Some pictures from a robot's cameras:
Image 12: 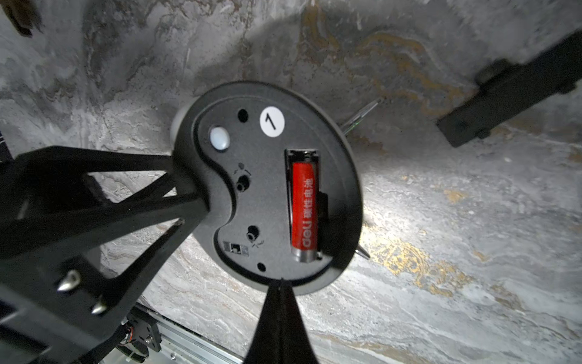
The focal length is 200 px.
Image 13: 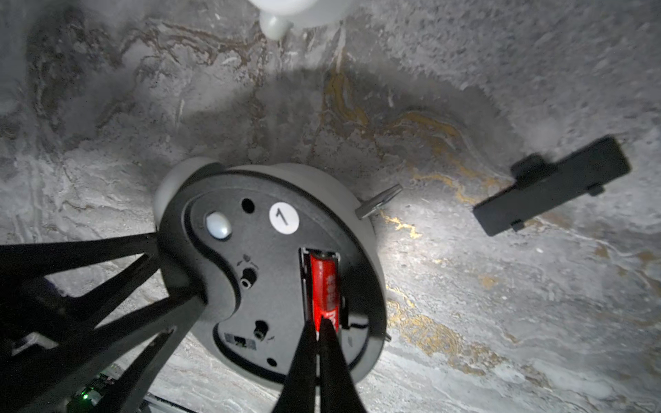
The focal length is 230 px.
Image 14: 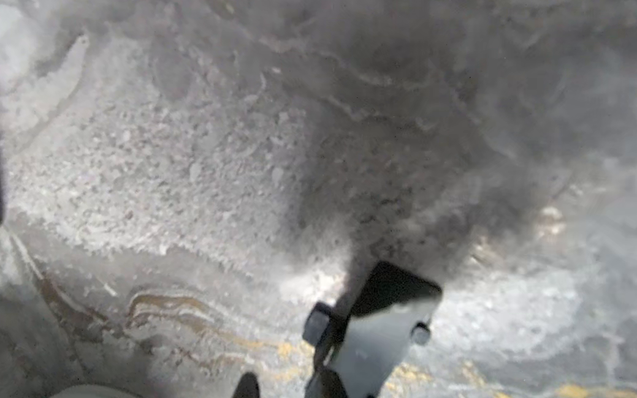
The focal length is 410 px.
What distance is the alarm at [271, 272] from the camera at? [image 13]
~0.104 m.
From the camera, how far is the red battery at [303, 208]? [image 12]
~0.097 m.
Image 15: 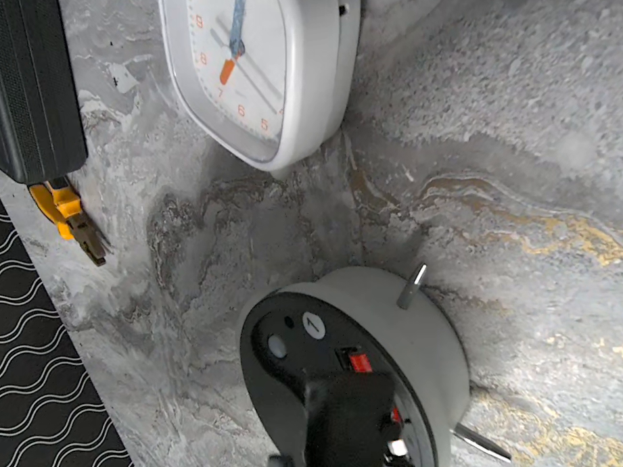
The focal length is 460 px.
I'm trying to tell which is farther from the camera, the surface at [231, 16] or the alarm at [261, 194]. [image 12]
The surface at [231, 16].
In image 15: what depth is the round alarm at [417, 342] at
~0.193 m.
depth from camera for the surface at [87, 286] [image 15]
~0.549 m.
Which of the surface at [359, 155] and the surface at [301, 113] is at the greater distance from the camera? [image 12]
The surface at [359, 155].
